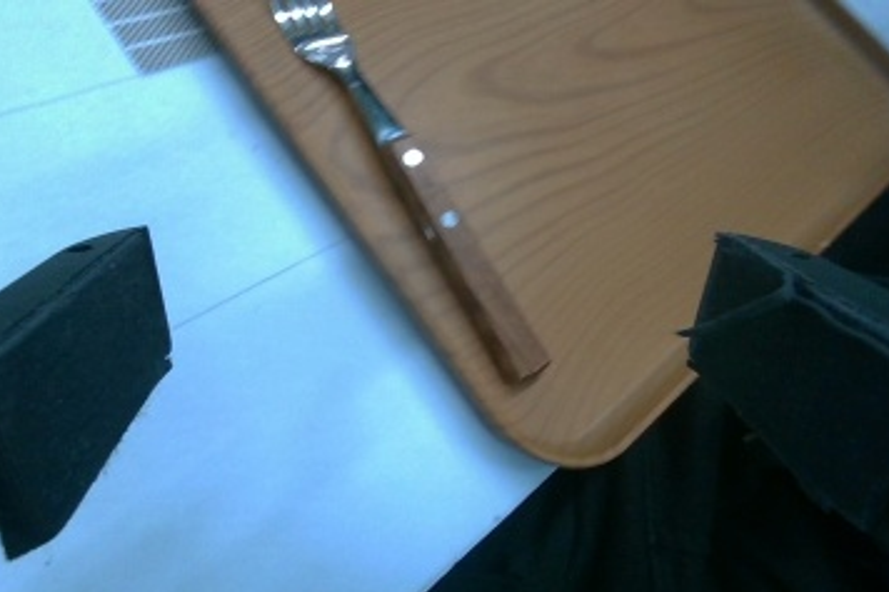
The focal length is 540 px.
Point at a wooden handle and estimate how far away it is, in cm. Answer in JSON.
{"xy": [510, 343], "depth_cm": 19.3}
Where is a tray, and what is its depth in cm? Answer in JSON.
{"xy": [635, 126], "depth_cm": 25.8}
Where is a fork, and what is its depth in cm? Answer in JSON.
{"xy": [313, 36], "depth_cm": 22.2}
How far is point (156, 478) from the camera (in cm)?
14.9
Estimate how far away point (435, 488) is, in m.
0.17
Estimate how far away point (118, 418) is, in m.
0.08
